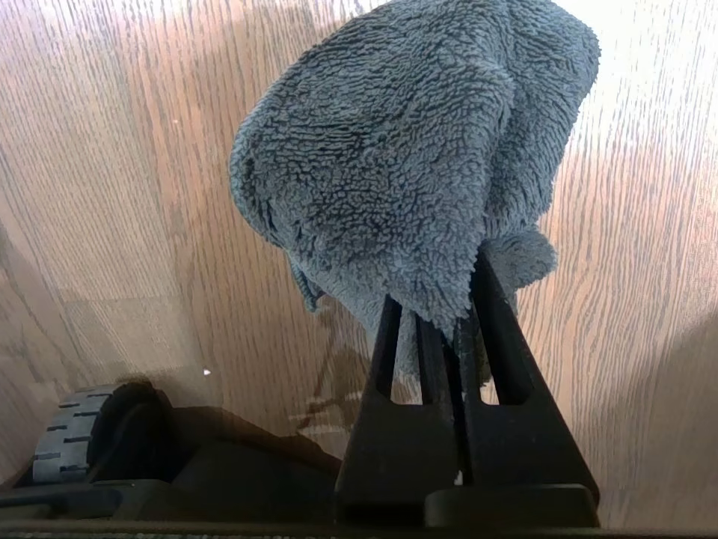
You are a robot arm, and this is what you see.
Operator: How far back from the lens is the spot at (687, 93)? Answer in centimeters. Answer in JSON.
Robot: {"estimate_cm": 38.9}
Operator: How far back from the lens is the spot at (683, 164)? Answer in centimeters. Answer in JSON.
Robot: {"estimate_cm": 41.2}
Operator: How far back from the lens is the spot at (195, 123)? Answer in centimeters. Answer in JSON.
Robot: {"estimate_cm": 43.3}
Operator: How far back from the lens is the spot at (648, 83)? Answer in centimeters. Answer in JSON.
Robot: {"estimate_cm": 39.1}
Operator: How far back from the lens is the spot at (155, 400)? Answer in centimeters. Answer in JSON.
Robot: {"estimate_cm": 53.8}
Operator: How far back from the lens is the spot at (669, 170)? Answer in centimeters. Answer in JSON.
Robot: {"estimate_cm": 41.6}
